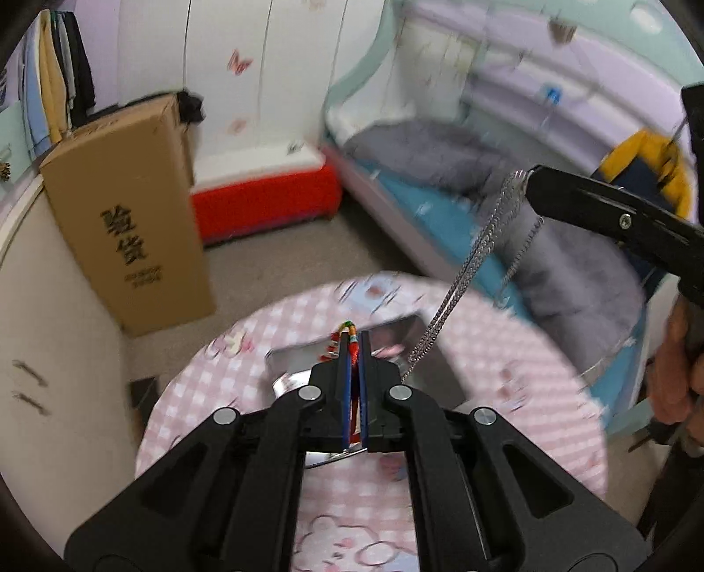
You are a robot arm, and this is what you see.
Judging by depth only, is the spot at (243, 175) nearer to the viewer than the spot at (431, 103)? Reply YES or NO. YES.
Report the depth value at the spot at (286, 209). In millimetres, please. 1312 millimetres.
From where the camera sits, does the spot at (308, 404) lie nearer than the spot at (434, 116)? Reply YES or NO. YES.
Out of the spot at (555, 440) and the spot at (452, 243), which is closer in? The spot at (555, 440).
